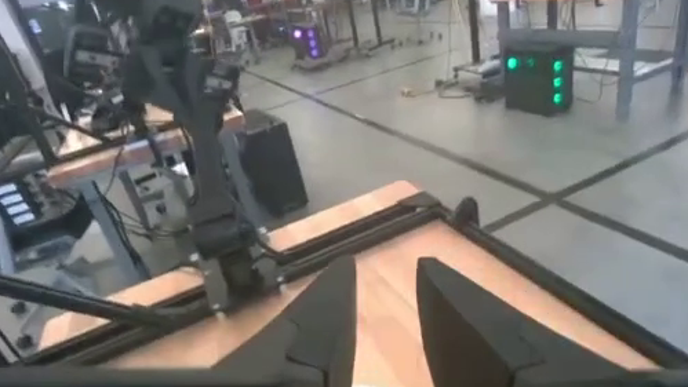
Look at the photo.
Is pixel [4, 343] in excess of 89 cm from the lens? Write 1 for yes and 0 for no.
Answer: 0
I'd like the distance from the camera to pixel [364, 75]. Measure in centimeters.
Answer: ~528.7 cm.
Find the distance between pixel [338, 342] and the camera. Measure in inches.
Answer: ~2.8 in.
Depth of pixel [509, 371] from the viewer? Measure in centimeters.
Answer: ~6.0 cm.
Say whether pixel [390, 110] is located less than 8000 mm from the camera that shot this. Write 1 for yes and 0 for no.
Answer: 1
